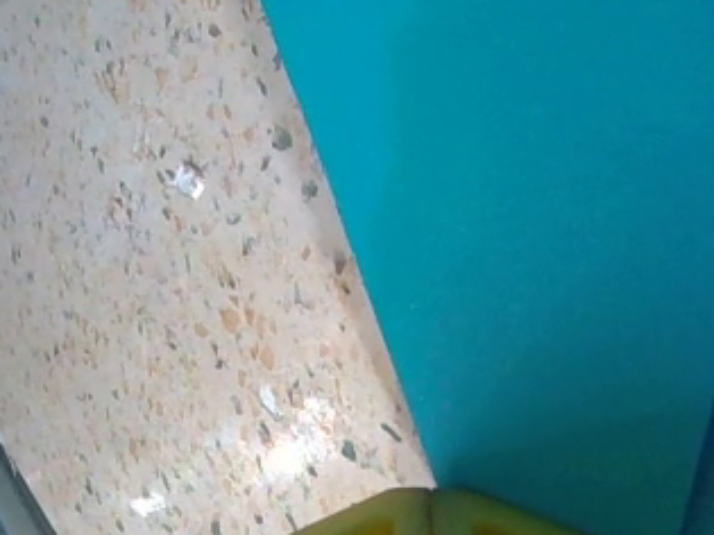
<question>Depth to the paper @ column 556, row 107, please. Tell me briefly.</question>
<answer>Maybe 7.3 cm.</answer>
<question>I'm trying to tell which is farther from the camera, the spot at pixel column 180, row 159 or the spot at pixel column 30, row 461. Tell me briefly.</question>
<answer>The spot at pixel column 30, row 461, I'd say.</answer>
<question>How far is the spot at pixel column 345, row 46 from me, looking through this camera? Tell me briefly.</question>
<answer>Roughly 9.3 cm from the viewpoint.</answer>
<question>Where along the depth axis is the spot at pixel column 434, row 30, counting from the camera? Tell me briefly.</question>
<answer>Looks like 8.2 cm.</answer>
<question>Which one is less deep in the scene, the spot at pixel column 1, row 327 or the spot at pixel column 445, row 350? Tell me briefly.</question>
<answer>The spot at pixel column 445, row 350 is in front.</answer>
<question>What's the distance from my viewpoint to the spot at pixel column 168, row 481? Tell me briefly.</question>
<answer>It's about 16.4 cm away.</answer>
